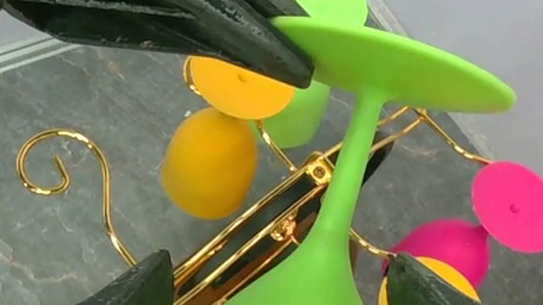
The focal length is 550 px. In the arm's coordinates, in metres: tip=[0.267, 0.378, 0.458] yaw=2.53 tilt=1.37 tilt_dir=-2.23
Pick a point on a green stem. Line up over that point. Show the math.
Green stem: at (339, 199)
Going straight down, the gripper lands at: (276, 272)
Offset right in the picture ≈ 0.016 m
Offset up in the picture ≈ 0.020 m
Picture right, in the arm's axes = (cos(yaw), sin(yaw)) = (cos(2.53), sin(2.53)) = (-0.819, 0.574)
Picture up, in the arm's axes = (-sin(yaw), cos(yaw)) = (-0.574, -0.819)
Move = offset right · picture right + offset up · picture up = 0.016 · (-0.819, 0.574) + 0.020 · (-0.574, -0.819) = (-0.025, -0.007) m
Target = tip + move = (0.267, 0.378) + (-0.025, -0.007) = (0.242, 0.371) m
Distance to move = √((-0.025)² + (-0.007)²) = 0.026 m
Already lined up (within 0.02 m)? 0.026 ≥ 0.02, so no
